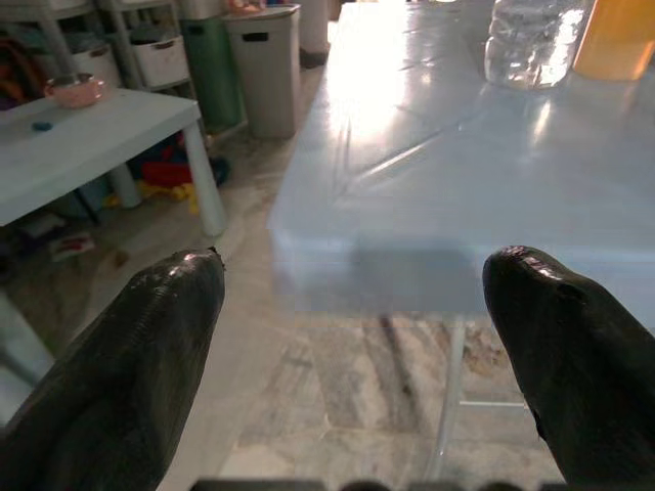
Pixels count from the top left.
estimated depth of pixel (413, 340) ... 1.04 metres
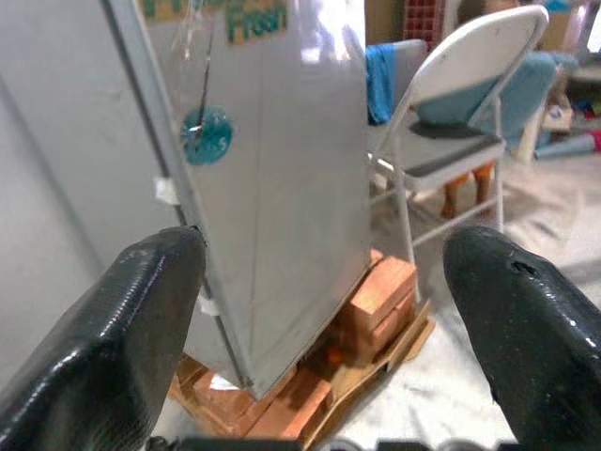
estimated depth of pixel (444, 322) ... 1.07 metres
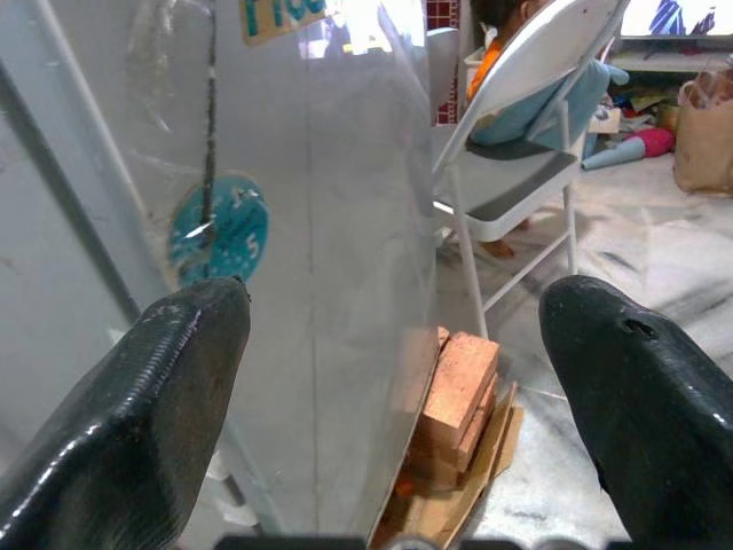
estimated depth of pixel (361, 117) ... 0.42 metres
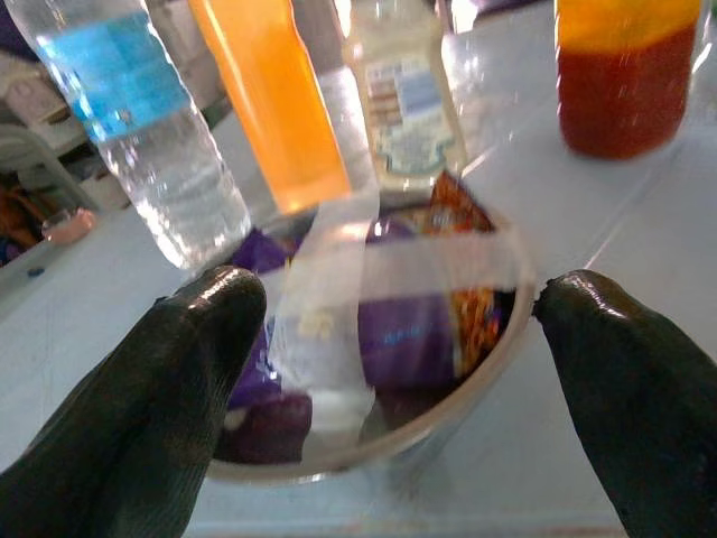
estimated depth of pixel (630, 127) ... 0.25 metres
